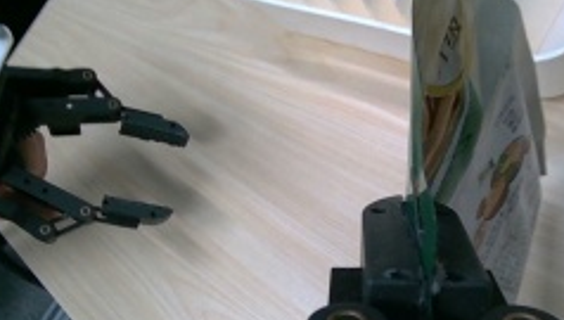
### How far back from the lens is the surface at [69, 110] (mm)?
324

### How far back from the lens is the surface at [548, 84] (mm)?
230

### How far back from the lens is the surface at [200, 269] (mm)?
337

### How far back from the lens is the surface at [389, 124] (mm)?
299

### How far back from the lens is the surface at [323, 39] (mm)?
349

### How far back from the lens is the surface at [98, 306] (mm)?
376

